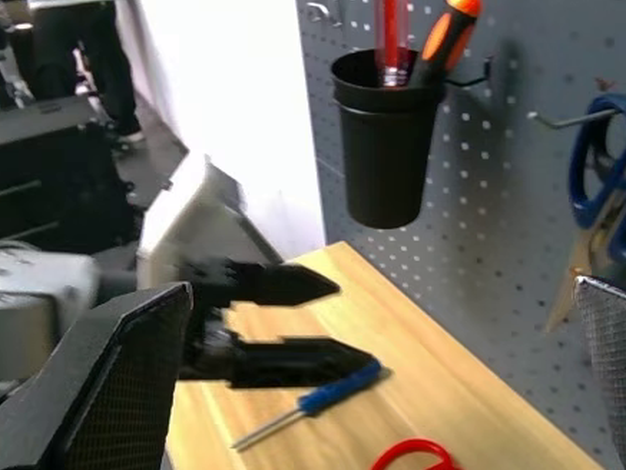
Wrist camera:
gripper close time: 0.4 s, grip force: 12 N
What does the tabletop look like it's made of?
Light-coloured wood
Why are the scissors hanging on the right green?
The scissors hanging on the right actually have blue handles, not green ones.
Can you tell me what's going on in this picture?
A robot gripper with black fingers is over a wooden work surface with a screwdriver on it, beside a grey pegboard holding a black cup of tools and a pair of scissors.
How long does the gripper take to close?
0.4 s
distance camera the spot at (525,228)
43.2 cm.
